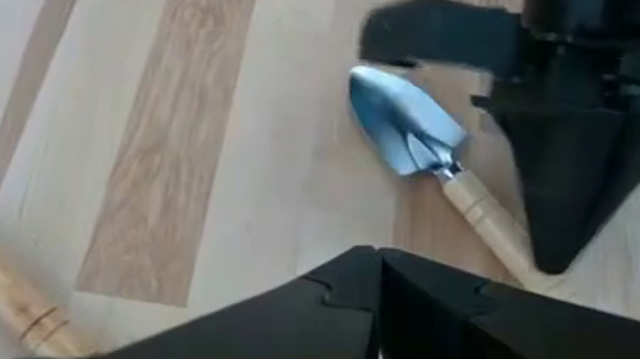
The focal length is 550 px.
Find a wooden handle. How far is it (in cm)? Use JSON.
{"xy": [38, 320], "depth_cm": 20.4}
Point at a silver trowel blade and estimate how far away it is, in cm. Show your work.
Position in the image: (417, 138)
Opposite edges: (351, 71), (444, 165)
Size in the image = sqrt((444 - 351)^2 + (165 - 71)^2) = 132 px
Actual size ≈ 6.8 cm
Depth = focal length * actual size / size in the image = 550 * 6.8 / 132 = 28.3 cm
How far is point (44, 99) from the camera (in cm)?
25.9
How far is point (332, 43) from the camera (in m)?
0.302
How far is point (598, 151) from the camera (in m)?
0.207
